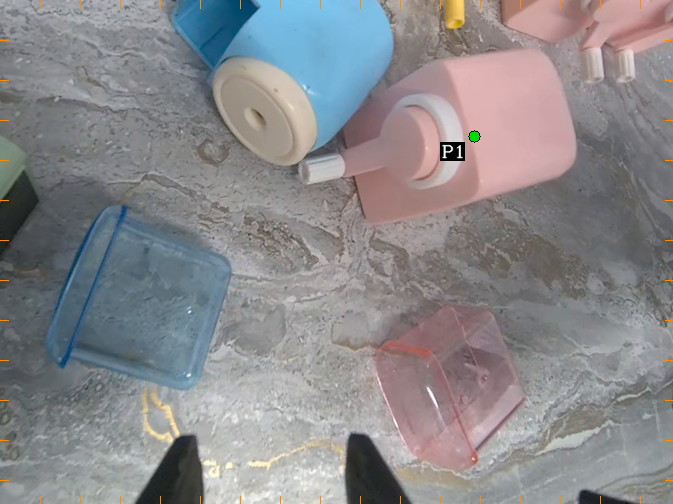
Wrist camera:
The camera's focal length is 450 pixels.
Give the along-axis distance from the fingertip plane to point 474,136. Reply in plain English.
About 3.7 inches.

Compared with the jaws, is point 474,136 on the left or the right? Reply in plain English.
Confirmed: right.

